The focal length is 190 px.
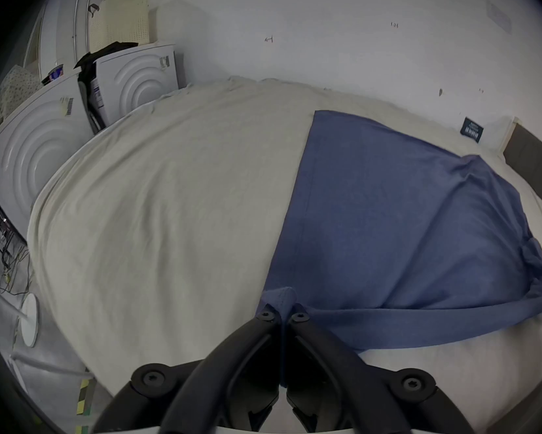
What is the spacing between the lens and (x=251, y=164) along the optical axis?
0.793ft

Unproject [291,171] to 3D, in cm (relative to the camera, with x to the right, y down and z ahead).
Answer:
(2.6, -5.7, 23.0)

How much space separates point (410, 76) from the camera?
1.991 ft

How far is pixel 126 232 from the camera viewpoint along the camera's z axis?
0.17 metres

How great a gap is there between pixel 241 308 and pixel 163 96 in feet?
3.12

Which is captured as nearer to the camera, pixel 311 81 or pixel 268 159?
pixel 268 159

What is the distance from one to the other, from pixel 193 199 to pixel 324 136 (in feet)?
0.78

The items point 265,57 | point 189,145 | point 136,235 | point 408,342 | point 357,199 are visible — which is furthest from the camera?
point 265,57

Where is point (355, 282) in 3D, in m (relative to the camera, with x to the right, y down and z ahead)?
(0.072, 0.057, 0.144)

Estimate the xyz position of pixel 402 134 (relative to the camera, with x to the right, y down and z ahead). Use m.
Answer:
(0.291, -0.190, 0.325)

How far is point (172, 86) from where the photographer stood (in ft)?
3.00

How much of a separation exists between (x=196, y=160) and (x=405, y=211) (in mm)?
295

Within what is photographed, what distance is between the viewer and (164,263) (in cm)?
14.9

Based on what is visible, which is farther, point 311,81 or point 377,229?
point 311,81

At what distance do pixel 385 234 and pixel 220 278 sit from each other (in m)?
0.17

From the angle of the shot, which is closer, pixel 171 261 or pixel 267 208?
pixel 171 261

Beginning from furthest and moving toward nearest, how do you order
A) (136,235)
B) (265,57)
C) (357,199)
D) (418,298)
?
(265,57)
(357,199)
(136,235)
(418,298)

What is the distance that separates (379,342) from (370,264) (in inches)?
2.86

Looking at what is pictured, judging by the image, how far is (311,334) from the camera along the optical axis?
0.07m

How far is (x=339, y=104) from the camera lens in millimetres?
483

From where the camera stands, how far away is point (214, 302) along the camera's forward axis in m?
0.13

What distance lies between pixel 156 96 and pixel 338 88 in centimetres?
104.9

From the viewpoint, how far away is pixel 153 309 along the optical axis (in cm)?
12.2
